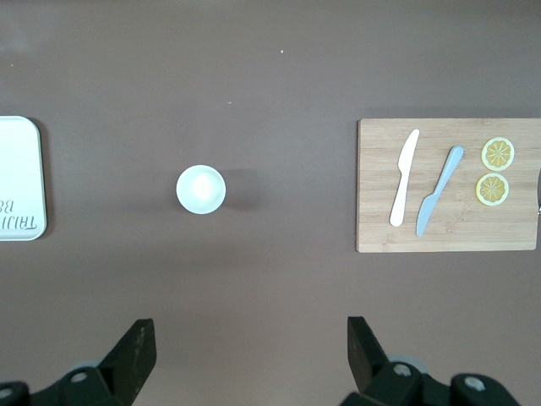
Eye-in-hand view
From the image, the width of the small white cup at pixel (199, 185) is estimated at 7.6 centimetres.
The depth at the small white cup at pixel (199, 185) is 50.8 centimetres.
